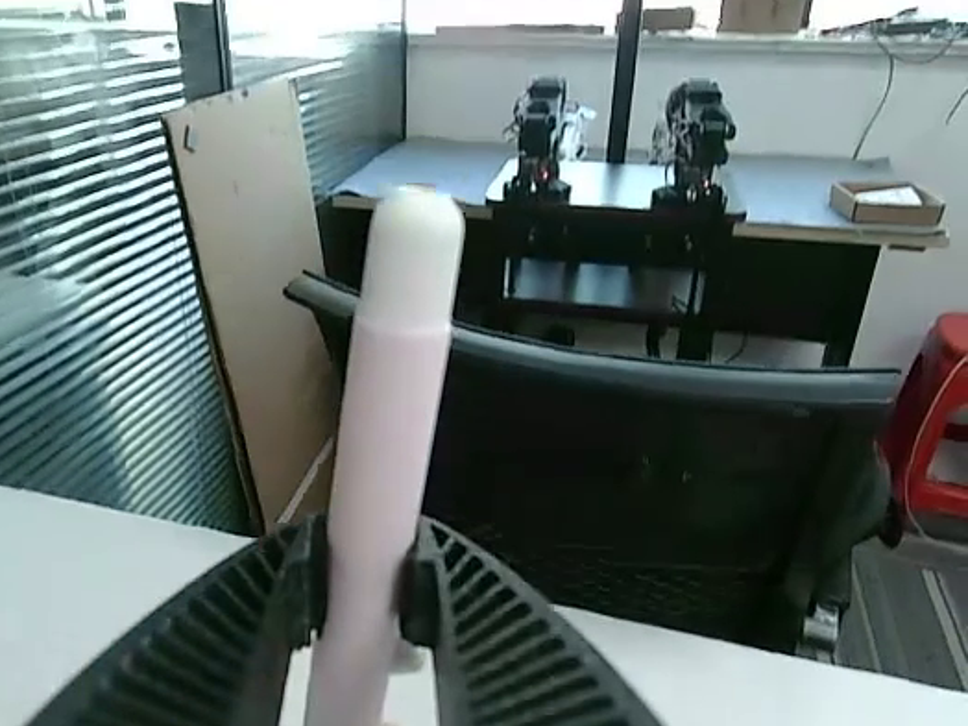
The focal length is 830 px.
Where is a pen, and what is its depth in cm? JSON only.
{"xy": [388, 370], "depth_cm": 12.0}
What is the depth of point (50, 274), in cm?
108.2
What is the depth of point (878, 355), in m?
2.129
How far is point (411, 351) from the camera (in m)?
0.119
